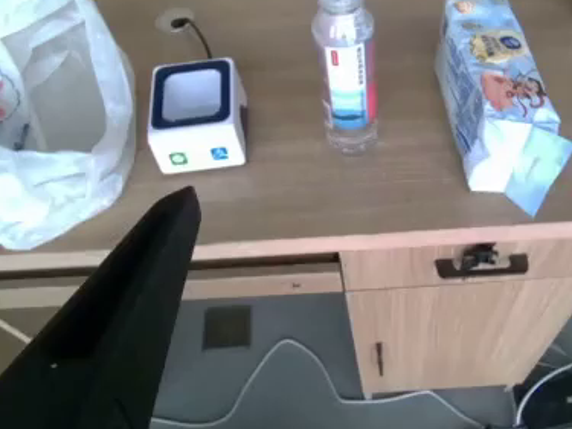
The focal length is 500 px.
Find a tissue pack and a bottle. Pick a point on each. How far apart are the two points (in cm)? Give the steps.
Tissue pack: pixel (504, 119), depth ~ 44.2 cm
Bottle: pixel (342, 20), depth ~ 42.3 cm
Offset across the image ~ 16.5 cm
Depth offset = 44.2 - 42.3 = 1.9 cm
Straight-line distance = sqrt(offset across the image**2 + depth offset**2) = sqrt(16.5**2 + 1.9**2) = 16.6 cm
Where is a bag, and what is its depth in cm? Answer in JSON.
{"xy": [29, 125], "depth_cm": 61.0}
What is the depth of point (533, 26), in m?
0.686
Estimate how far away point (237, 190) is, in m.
0.544
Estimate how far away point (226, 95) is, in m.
0.536
